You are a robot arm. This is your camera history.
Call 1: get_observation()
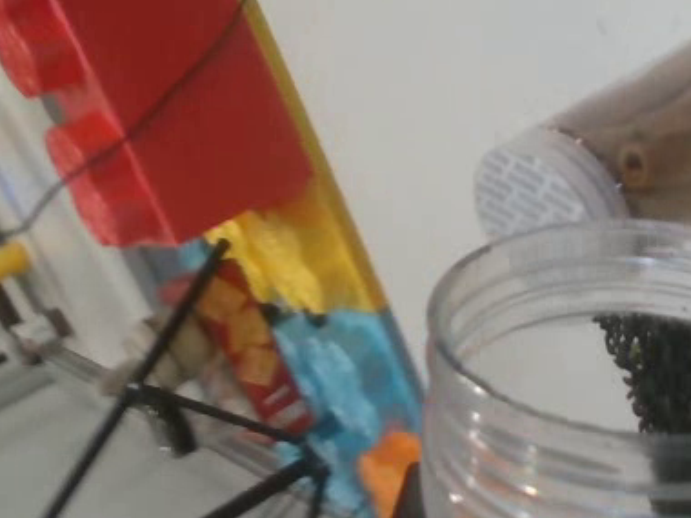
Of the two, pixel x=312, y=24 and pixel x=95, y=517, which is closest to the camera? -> pixel x=312, y=24
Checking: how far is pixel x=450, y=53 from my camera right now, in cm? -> ~57 cm
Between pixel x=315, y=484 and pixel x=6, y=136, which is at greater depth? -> pixel x=6, y=136
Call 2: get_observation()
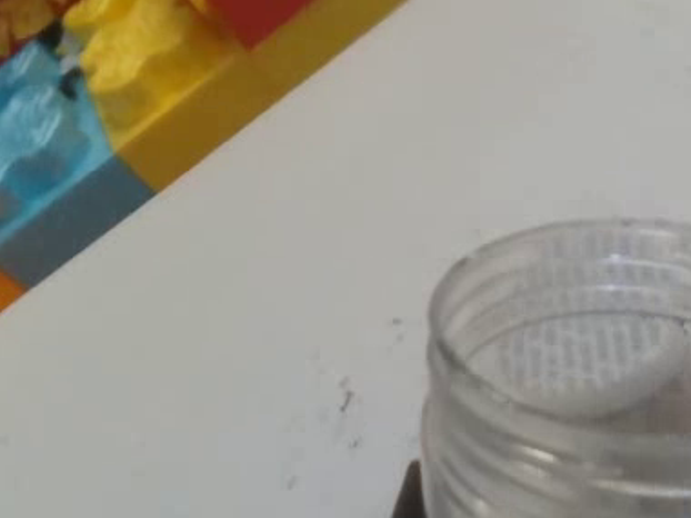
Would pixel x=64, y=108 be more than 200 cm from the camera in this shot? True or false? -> false
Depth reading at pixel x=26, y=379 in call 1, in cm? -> ~267 cm
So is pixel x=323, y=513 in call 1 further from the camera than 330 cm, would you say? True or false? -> false
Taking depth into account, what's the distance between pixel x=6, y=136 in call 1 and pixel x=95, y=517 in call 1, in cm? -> ~63 cm
